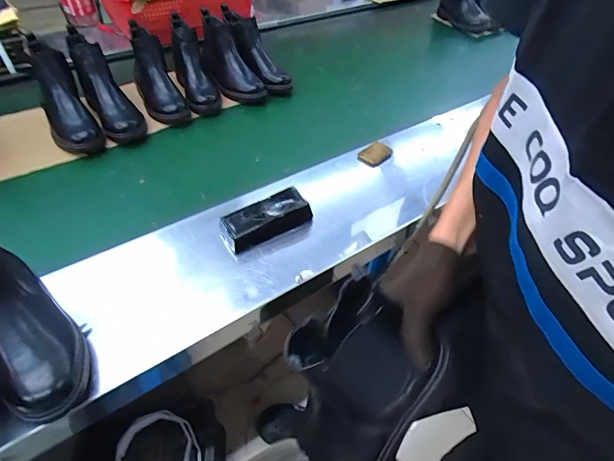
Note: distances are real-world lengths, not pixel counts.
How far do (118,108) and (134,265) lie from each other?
393 mm

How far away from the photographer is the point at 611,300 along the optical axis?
210mm

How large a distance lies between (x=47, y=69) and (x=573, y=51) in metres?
0.914

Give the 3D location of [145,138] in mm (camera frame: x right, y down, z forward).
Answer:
(-365, -207, 866)

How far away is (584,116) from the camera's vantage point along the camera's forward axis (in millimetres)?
206

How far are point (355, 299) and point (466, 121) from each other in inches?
34.86

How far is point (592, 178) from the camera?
0.203m

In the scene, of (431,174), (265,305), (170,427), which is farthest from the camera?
(431,174)

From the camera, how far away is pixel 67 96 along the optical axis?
0.796 metres

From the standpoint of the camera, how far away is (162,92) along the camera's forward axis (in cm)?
87.3

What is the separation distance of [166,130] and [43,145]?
295mm

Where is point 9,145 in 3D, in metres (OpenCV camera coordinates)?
(-0.675, -0.193, 0.868)

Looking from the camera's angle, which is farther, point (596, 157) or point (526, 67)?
point (526, 67)

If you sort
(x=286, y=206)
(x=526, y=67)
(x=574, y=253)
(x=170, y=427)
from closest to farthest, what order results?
1. (x=574, y=253)
2. (x=526, y=67)
3. (x=286, y=206)
4. (x=170, y=427)

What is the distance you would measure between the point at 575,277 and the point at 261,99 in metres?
0.906

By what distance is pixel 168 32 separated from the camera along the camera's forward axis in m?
1.113

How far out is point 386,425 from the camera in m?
0.361

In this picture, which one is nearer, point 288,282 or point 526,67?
point 526,67

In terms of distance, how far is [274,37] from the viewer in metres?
1.281

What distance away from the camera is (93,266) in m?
0.621

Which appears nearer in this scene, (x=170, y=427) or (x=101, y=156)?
(x=101, y=156)

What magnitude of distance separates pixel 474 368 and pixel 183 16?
1134 millimetres

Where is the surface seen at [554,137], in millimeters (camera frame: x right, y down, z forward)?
(151, -57, 233)
